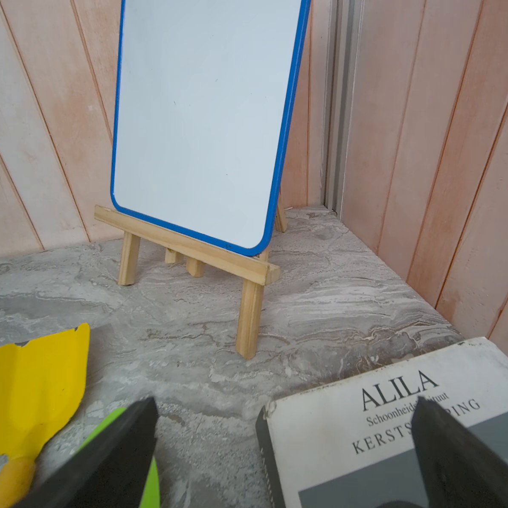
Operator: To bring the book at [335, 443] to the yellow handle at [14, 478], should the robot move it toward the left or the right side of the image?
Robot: left
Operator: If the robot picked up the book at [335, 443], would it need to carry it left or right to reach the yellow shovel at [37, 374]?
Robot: left
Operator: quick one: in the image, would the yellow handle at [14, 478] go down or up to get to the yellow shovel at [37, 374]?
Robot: up
